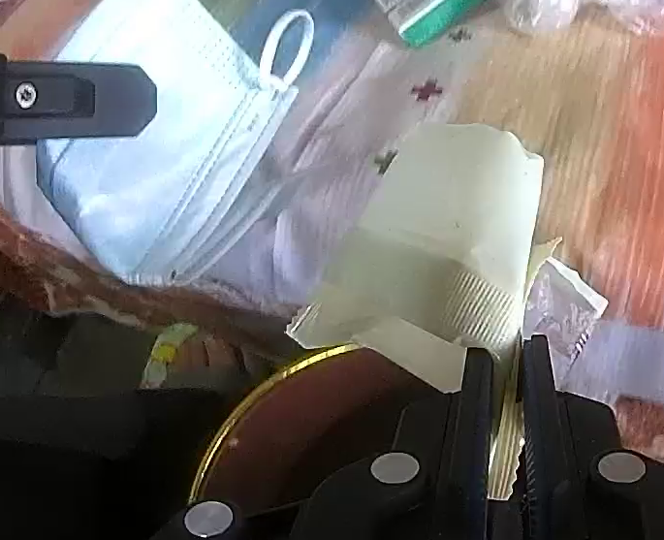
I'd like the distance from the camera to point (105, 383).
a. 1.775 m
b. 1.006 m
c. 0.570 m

b

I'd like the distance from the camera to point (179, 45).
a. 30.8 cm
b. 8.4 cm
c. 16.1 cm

c

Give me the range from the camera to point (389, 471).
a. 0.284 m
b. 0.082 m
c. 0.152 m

b

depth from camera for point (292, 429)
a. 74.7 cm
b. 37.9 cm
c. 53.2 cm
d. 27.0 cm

b

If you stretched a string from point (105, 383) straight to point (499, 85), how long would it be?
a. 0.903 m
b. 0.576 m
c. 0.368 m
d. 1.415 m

a

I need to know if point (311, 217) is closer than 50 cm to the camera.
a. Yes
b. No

a

